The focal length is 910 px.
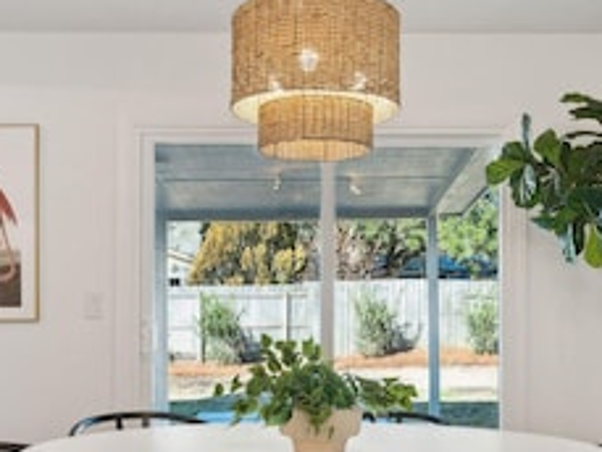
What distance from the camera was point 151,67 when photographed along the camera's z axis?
431 centimetres

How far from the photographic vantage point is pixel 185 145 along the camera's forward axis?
436 centimetres

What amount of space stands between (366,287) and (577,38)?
4.99ft

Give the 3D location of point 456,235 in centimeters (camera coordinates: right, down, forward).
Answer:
(76, 5, 439)

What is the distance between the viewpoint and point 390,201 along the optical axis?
14.4 ft

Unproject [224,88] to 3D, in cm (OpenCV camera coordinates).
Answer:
(-35, -63, 432)

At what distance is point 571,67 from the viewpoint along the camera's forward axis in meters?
4.27

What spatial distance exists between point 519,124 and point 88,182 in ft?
6.63

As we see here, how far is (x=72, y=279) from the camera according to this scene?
13.8ft

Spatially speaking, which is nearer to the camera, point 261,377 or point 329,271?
point 261,377

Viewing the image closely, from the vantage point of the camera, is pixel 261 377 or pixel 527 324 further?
pixel 527 324

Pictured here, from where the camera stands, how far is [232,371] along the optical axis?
14.3 feet

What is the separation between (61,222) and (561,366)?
242 centimetres

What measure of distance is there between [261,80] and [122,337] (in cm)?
198

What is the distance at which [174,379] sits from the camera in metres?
4.35

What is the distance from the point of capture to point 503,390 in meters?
4.22

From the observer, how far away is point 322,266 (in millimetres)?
4354

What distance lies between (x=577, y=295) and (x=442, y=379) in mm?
756

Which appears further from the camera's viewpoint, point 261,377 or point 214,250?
point 214,250

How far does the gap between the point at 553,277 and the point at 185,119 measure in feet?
6.12

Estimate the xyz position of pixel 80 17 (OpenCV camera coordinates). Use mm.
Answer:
(-960, -901, 4085)
